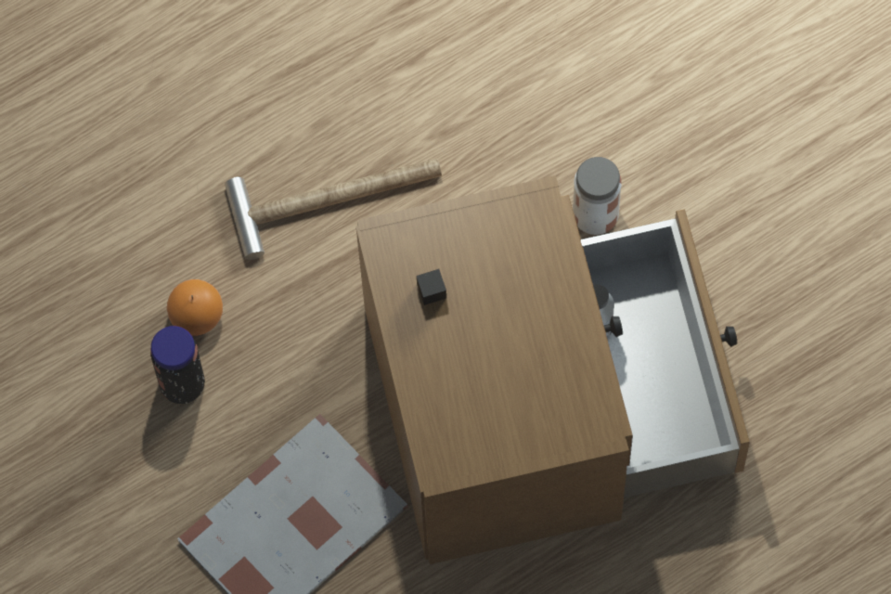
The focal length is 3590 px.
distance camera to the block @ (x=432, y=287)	4.41 m
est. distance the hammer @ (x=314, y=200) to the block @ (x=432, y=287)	0.42 m
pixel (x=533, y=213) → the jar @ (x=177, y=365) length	0.50 m
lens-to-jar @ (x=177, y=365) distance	4.57 m
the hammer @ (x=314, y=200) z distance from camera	4.78 m
